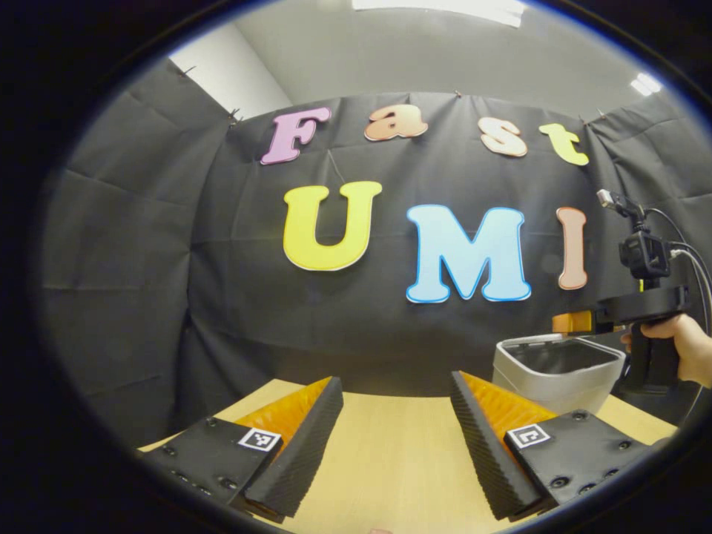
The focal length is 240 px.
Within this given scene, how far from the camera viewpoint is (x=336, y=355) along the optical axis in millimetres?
727

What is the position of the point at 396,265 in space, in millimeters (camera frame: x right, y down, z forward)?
(123, -7, 715)

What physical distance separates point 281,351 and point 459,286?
649 mm

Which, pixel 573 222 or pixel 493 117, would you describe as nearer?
pixel 573 222

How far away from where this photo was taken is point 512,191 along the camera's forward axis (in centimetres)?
64.5

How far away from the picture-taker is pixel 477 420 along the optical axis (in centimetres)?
7.4

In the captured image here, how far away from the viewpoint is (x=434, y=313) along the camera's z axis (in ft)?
2.205

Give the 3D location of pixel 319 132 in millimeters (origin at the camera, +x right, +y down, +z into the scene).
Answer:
(-182, -655, 867)

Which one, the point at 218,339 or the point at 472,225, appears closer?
the point at 472,225

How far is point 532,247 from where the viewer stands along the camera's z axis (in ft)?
1.972

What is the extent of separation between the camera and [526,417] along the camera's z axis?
0.210ft

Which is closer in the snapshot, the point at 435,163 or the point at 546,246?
the point at 546,246

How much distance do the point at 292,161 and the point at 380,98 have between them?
53.4cm

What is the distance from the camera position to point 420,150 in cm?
75.5

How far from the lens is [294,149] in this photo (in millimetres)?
881

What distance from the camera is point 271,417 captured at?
0.088m

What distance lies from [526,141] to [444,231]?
0.617 m

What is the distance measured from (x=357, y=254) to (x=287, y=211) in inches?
12.91

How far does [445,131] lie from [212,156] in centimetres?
115.1

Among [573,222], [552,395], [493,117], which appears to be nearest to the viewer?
[552,395]

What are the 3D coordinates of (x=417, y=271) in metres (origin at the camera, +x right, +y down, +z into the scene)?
(0.184, 0.016, 0.697)

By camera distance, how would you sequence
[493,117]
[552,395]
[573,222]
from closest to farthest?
1. [552,395]
2. [573,222]
3. [493,117]

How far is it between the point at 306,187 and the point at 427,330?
0.694 meters
